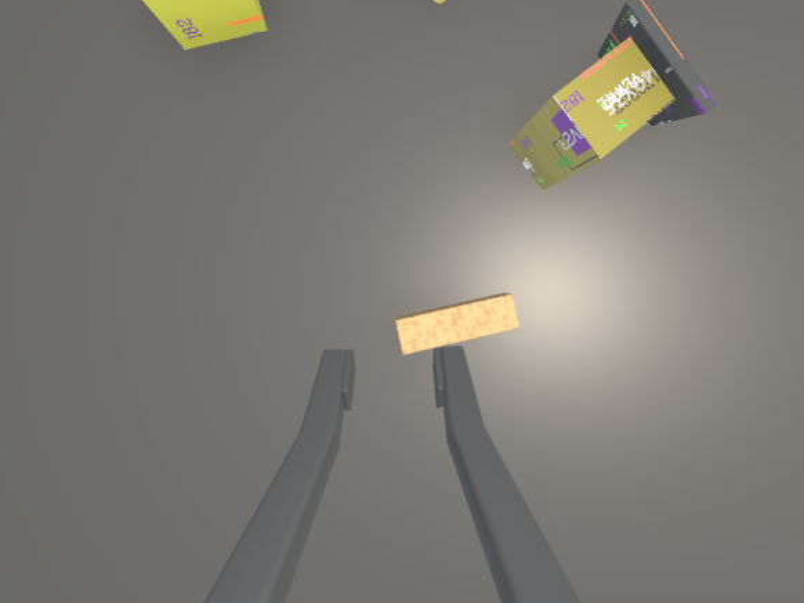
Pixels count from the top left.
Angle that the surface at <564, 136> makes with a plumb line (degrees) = 0
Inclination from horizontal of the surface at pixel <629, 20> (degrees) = 61
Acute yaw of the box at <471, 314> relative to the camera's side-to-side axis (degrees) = 12
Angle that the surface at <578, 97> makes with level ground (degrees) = 0
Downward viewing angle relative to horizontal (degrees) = 85
